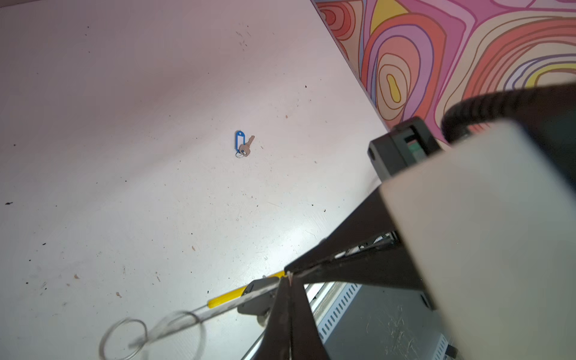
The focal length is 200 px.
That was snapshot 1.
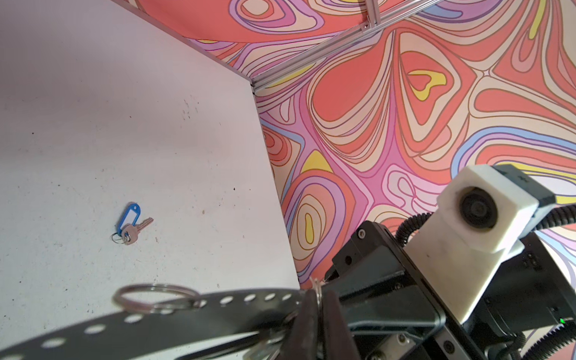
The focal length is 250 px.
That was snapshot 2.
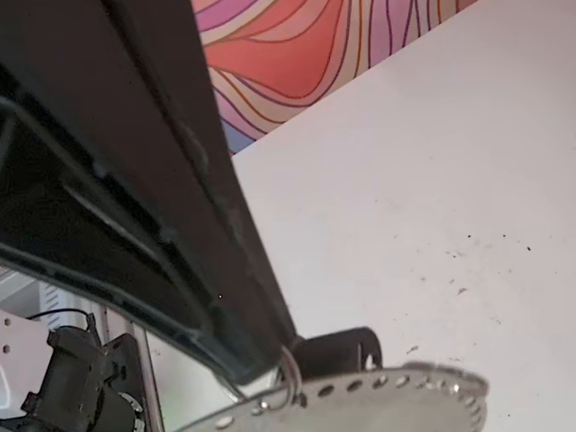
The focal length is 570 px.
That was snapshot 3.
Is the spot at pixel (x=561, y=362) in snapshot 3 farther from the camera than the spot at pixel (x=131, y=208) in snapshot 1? yes
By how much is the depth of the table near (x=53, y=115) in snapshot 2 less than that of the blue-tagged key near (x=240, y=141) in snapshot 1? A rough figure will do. 4 inches
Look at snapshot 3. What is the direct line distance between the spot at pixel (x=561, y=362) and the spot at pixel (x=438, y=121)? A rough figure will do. ~11 inches
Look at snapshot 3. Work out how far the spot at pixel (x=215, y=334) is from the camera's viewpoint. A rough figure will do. ~4 inches
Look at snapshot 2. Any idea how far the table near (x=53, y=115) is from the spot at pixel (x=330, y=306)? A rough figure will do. ~17 inches
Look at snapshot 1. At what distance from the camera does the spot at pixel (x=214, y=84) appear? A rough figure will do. ~18 inches
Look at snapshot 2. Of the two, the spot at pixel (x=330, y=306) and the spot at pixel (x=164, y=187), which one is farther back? the spot at pixel (x=164, y=187)
